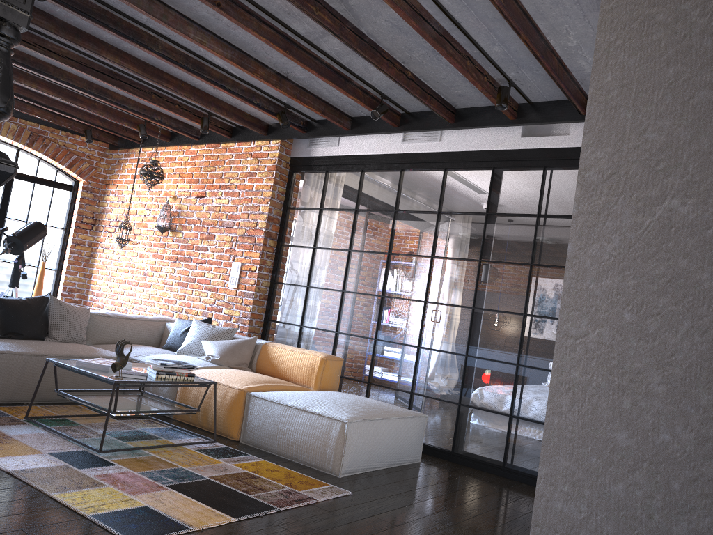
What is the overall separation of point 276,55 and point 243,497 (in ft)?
9.84

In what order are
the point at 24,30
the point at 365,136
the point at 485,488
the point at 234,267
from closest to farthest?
1. the point at 24,30
2. the point at 485,488
3. the point at 365,136
4. the point at 234,267

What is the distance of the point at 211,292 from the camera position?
248 inches

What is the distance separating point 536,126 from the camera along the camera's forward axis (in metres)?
4.81

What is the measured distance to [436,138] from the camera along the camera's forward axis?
209 inches

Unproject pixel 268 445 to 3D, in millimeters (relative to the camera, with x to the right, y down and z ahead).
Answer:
(-582, 1149, 4079)

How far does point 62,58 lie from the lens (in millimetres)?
4934

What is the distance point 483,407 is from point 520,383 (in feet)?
1.13

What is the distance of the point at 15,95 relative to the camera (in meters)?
6.14

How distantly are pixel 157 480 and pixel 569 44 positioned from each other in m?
3.29

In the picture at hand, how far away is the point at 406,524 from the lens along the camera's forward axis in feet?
10.0

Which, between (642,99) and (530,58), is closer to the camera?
(642,99)

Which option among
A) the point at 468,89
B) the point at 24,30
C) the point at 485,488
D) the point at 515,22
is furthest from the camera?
the point at 468,89

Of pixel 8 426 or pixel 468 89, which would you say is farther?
pixel 468 89

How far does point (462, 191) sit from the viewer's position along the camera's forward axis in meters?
5.03

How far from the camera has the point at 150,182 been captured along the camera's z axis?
656cm

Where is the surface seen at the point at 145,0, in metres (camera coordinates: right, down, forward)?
(-1.29, -1.65, 3.77)

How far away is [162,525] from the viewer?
2.51 meters

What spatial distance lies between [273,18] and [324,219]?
230cm

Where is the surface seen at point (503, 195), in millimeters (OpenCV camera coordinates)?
(1149, -594, 4817)

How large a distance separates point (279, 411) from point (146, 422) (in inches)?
40.6

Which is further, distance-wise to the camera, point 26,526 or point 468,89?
point 468,89

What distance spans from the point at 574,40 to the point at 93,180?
6.15 meters
